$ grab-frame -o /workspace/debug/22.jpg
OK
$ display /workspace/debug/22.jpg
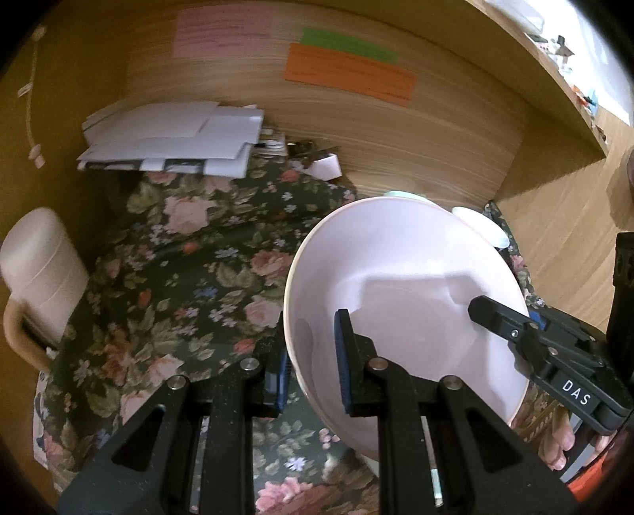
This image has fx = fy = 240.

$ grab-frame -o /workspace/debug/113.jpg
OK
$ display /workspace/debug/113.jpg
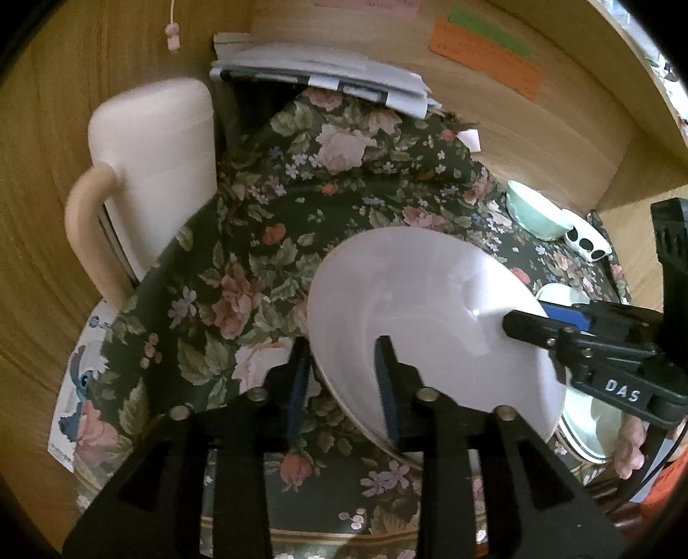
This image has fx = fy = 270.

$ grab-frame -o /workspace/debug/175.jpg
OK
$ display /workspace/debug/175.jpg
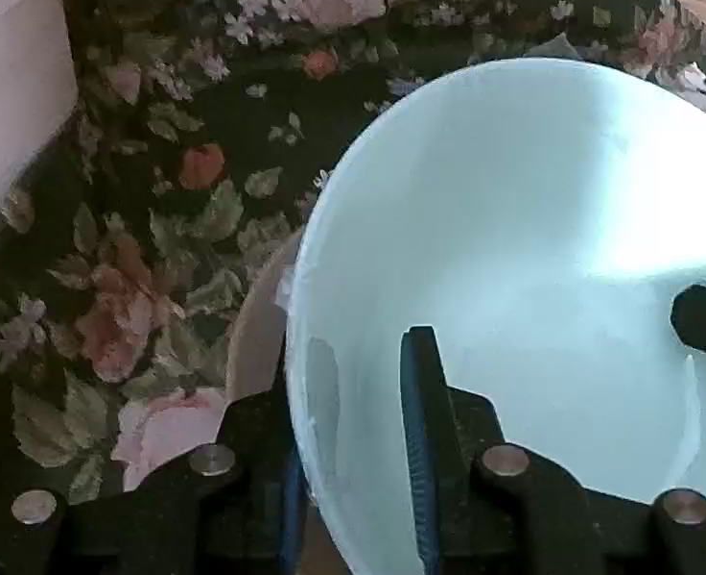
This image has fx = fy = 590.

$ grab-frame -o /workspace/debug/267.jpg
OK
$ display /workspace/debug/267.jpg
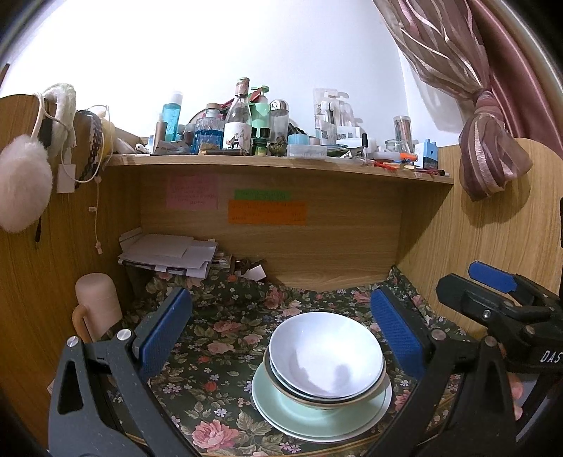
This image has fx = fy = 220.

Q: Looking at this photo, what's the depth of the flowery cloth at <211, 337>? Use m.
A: 0.363 m
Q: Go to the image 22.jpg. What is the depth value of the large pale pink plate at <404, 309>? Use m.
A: 0.151 m
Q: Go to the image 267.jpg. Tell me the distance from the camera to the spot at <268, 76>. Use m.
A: 0.501 m
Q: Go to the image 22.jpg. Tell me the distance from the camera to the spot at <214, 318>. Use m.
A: 0.215 m
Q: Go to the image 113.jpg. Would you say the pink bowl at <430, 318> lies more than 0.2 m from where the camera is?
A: Nope
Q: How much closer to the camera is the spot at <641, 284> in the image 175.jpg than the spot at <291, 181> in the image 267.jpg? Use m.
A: 0.402 m
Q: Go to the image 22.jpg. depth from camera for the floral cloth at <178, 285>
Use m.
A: 0.231 m
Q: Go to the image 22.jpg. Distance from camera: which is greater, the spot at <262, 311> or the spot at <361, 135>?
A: The spot at <361, 135>
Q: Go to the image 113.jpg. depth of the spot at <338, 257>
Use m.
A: 0.119 m
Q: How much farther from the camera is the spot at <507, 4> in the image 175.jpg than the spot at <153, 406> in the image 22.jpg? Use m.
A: 0.221 m
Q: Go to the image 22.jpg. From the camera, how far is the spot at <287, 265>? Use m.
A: 0.291 m
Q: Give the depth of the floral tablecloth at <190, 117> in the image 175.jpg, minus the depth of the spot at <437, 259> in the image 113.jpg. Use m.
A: 0.098 m
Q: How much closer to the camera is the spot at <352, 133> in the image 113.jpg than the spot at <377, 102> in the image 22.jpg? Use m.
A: 0.094 m
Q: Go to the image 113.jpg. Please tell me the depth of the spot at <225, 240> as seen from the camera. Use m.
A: 0.168 m
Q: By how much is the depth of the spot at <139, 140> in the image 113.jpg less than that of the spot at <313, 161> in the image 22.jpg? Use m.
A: 0.229 m
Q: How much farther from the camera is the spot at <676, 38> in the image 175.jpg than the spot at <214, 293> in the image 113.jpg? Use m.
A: 0.185 m
